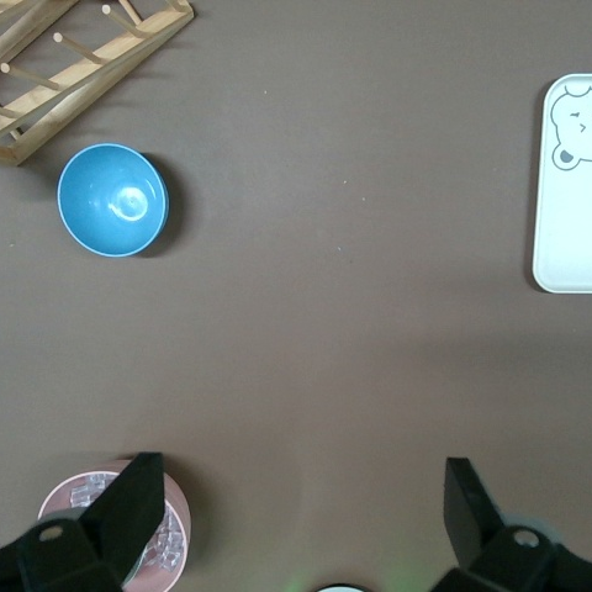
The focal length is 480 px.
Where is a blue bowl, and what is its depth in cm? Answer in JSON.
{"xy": [111, 190], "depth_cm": 60.8}
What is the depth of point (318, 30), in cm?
58.3
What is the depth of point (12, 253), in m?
0.645
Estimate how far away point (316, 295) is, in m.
0.637
